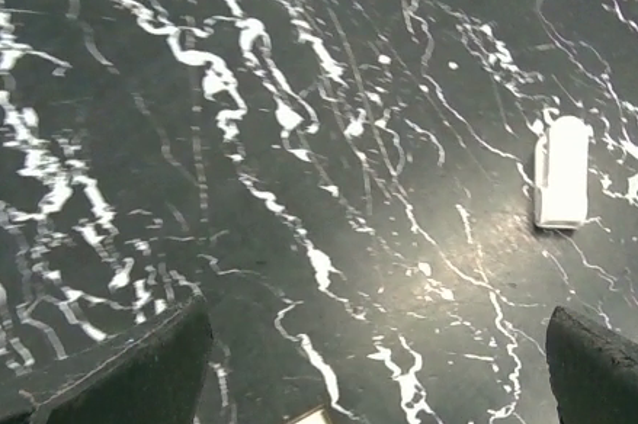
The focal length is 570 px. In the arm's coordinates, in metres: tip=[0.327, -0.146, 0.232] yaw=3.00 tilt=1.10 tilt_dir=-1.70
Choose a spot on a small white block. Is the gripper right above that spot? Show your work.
Small white block: at (561, 150)
Spot straight below the gripper: (390, 354)
Gap right in the image ~ 0.104 m
Gap up in the image ~ 0.120 m
Image right, in the arm's axes = (cos(yaw), sin(yaw)) = (cos(3.00), sin(3.00)) = (-0.990, 0.141)
Image up, in the arm's axes = (-sin(yaw), cos(yaw)) = (-0.141, -0.990)
Move = gap right * image right + gap up * image up = 0.104 * (-0.990, 0.141) + 0.120 * (-0.141, -0.990) = (-0.120, -0.104) m
New position = tip + move = (0.327, -0.146) + (-0.120, -0.104) = (0.207, -0.250) m
Distance to move = sqrt((-0.120)**2 + (-0.104)**2) = 0.159 m
Lined up (within 0.02 m)? 0.159 >= 0.02, so no
